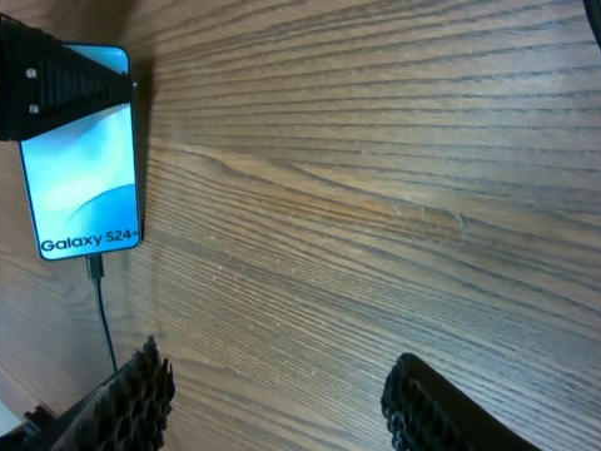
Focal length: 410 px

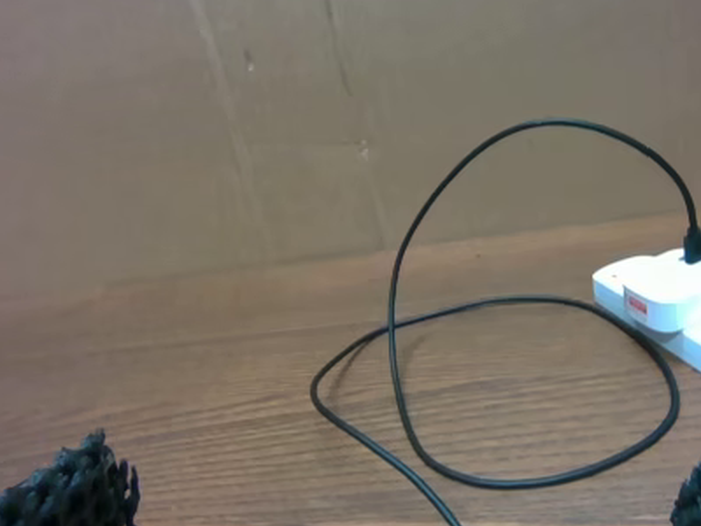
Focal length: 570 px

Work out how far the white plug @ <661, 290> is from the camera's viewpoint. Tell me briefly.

Maybe 0.349 metres.

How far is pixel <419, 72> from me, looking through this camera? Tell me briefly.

Depth: 0.569 metres.

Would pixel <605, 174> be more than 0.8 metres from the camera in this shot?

No

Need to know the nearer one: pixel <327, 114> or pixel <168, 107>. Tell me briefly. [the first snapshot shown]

Pixel <327, 114> is the nearer one.

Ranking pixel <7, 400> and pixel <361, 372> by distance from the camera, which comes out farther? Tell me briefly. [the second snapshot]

It would be pixel <7, 400>.

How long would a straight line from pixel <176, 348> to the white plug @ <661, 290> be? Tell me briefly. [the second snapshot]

I get 0.434 metres.

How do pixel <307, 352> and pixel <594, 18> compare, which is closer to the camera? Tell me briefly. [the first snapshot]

I'd say pixel <594, 18>.

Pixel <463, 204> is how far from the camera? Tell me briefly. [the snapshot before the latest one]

Depth: 0.201 metres.

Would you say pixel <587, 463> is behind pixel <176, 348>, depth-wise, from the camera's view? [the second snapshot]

No

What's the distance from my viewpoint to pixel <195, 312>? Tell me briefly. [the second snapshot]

Maybe 0.633 metres.

